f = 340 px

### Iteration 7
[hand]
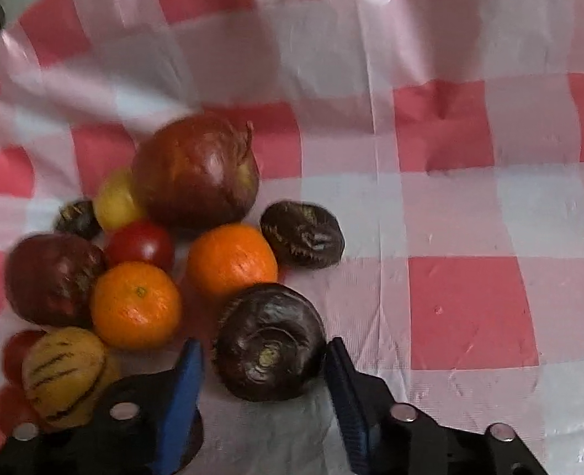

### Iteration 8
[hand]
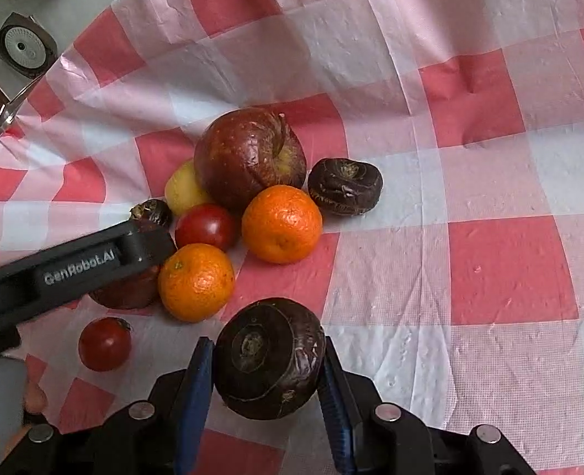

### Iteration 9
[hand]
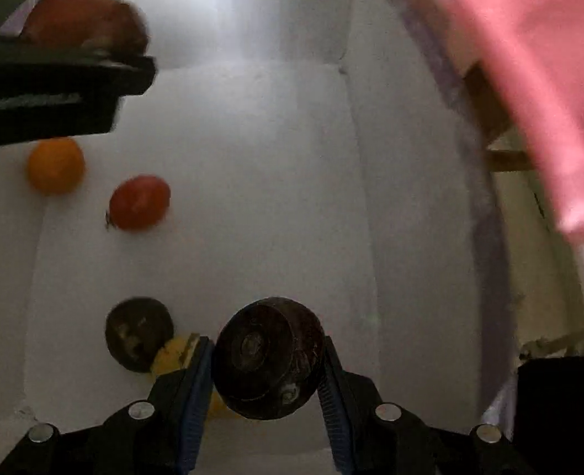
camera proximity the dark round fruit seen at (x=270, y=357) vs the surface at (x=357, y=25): dark round fruit seen at (x=270, y=357)
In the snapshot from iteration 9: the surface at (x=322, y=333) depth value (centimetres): 10.6
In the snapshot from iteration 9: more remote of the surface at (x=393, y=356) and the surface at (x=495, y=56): surface at (x=393, y=356)
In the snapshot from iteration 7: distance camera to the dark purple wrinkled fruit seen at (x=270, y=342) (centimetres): 10.9
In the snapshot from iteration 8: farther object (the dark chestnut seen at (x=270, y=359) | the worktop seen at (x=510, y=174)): worktop
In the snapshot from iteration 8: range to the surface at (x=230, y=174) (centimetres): 17.7
